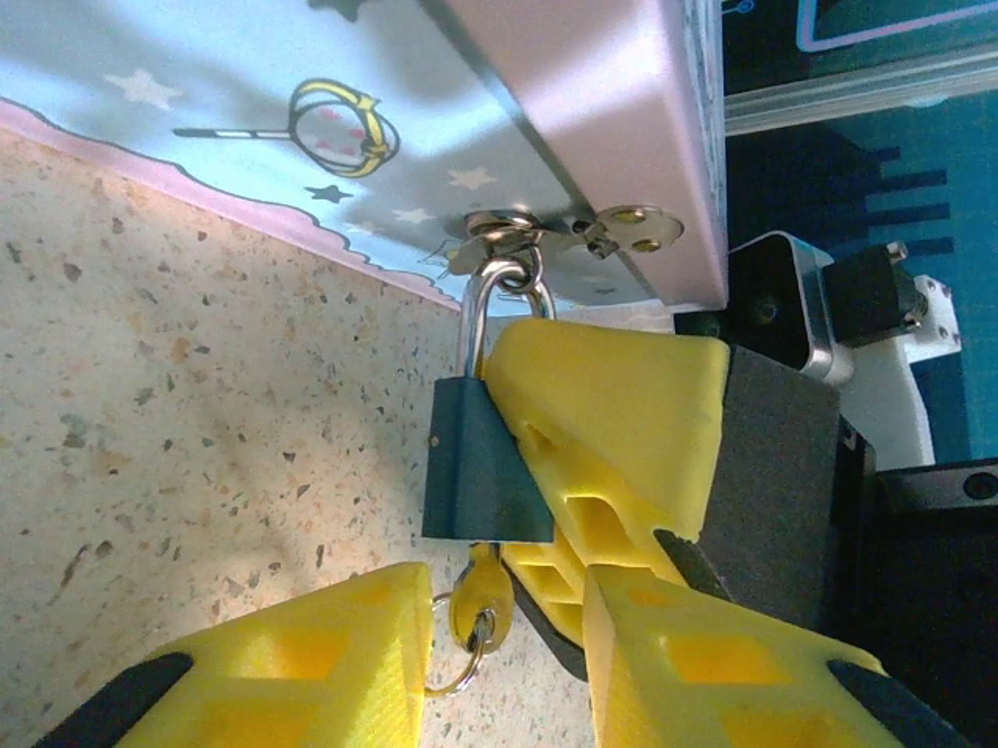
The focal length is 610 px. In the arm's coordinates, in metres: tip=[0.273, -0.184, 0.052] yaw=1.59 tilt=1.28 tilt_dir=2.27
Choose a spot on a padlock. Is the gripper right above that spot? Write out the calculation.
Padlock: pixel (484, 494)
Going straight down, the gripper lands at: (280, 576)
Offset right in the image: about -0.006 m (measured parallel to the ground, though from here the point appears right of the landing spot)
Offset up in the image: about 0.015 m
Image right, in the arm's axes = (cos(yaw), sin(yaw)) = (cos(1.59), sin(1.59)) = (-0.019, 1.000)
Image up, in the arm's axes = (-sin(yaw), cos(yaw)) = (-1.000, -0.019)
Move = offset right * image right + offset up * image up = -0.006 * (-0.019, 1.000) + 0.015 * (-1.000, -0.019) = (-0.015, -0.006) m
Goal = tip + move = (0.273, -0.184) + (-0.015, -0.006) = (0.258, -0.190) m
Length of the move = sqrt((-0.015)^2 + (-0.006)^2) = 0.016 m
Lined up (within 0.02 m)? 0.016 < 0.02, so yes
